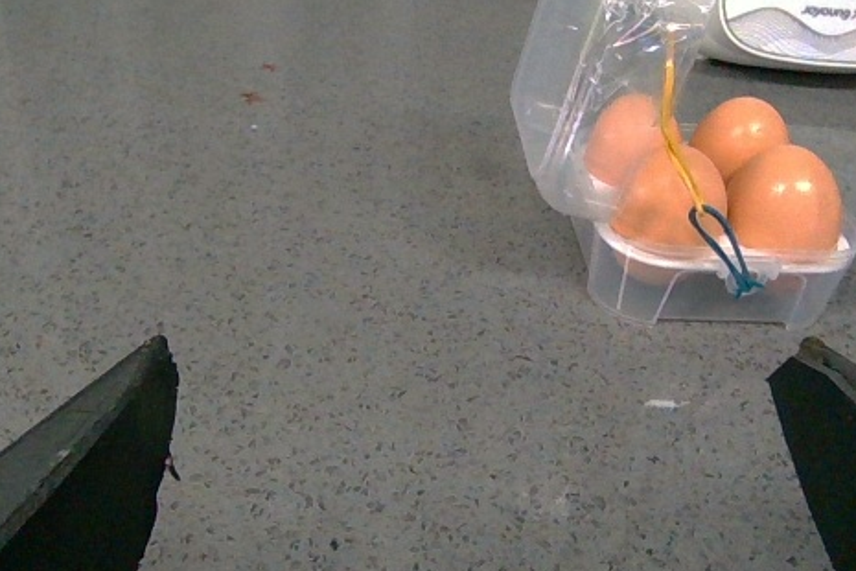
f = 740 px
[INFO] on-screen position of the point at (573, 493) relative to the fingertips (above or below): below
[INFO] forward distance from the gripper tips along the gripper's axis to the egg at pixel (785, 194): 150 mm
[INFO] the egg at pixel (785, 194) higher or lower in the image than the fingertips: higher
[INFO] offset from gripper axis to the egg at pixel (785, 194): right: 125 mm; down: 56 mm
